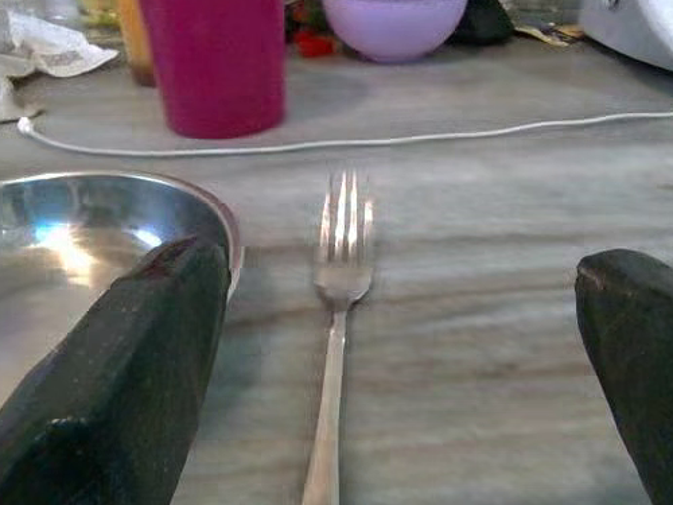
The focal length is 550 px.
> I'd like to know the distance between the slim silver fork at column 338, row 275 and the spot at pixel column 494, row 463. (Unit: centimetres)
9.3
> how far away is the spot at pixel column 343, row 488 from the camera in this shot
(Unit: centimetres)
14.6
> Verify: the spot at pixel column 228, row 488 has smaller depth from the camera than the spot at pixel column 496, row 274. (yes/no)
Yes
> How far away from the viewer does the slim silver fork at column 338, row 275 sit? (Unit: centimetres)
21.7
